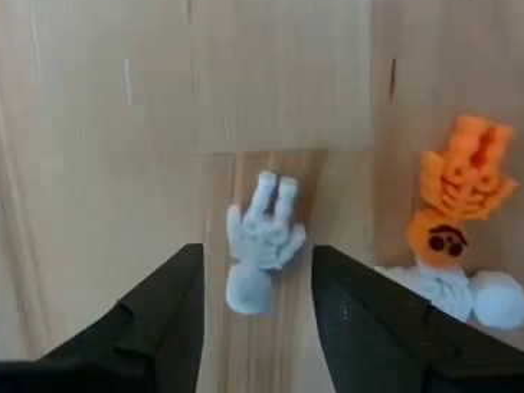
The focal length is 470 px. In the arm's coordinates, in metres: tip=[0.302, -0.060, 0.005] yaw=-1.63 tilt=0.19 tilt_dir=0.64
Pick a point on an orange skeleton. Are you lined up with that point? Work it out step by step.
Orange skeleton: at (464, 190)
Spot straight below the gripper: (261, 257)
Error right in the picture ≈ 0.045 m
Error up in the picture ≈ 0.019 m
Picture right, in the arm's axes = (cos(yaw), sin(yaw)) = (cos(-1.63), sin(-1.63)) = (-0.059, -0.998)
Picture up, in the arm's axes = (-sin(yaw), cos(yaw)) = (0.998, -0.059)
Move = error right × picture right + error up × picture up = 0.045 × (-0.059, -0.998) + 0.019 × (0.998, -0.059) = (0.016, -0.046) m
Target = tip + move = (0.302, -0.060) + (0.016, -0.046) = (0.318, -0.106) m
Length of the move = √(0.016² + (-0.046)²) = 0.049 m
Lined up (within 0.02 m)? 0.049 ≥ 0.02, so no
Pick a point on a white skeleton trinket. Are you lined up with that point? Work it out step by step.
White skeleton trinket: at (259, 245)
Spot straight below the gripper: (261, 257)
Error right in the picture ≈ 0.000 m
Error up in the picture ≈ 0.003 m
Picture right, in the arm's axes = (cos(yaw), sin(yaw)) = (cos(-1.63), sin(-1.63)) = (-0.059, -0.998)
Picture up, in the arm's axes = (-sin(yaw), cos(yaw)) = (0.998, -0.059)
Move = error right × picture right + error up × picture up = 0.000 × (-0.059, -0.998) + 0.003 × (0.998, -0.059) = (0.003, 0.000) m
Target = tip + move = (0.302, -0.060) + (0.003, 0.000) = (0.305, -0.060) m
Length of the move = √(0.003² + 0.000²) = 0.003 m
Lined up (within 0.02 m)? 0.003 < 0.02, so yes
